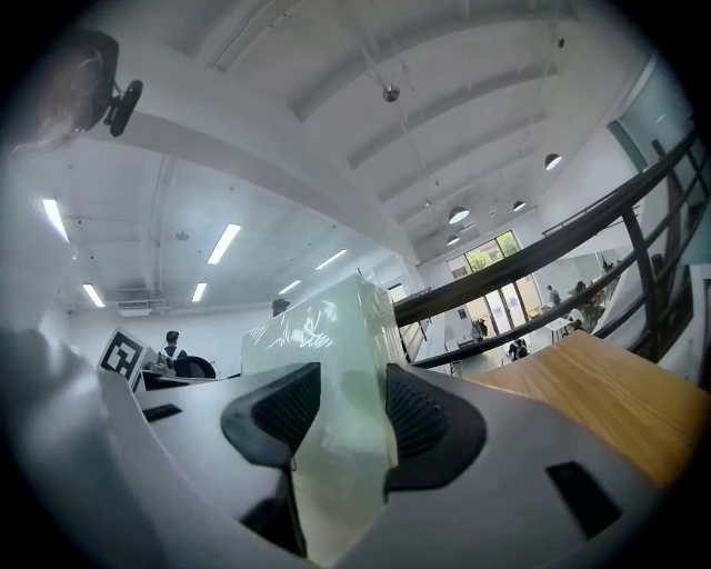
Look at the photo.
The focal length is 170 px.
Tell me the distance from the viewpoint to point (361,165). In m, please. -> 2.9 m
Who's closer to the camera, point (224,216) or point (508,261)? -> point (508,261)
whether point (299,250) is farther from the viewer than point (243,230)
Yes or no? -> yes
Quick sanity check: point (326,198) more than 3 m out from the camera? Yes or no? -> no
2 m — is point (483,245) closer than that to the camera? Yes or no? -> no
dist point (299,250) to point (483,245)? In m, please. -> 7.1 m
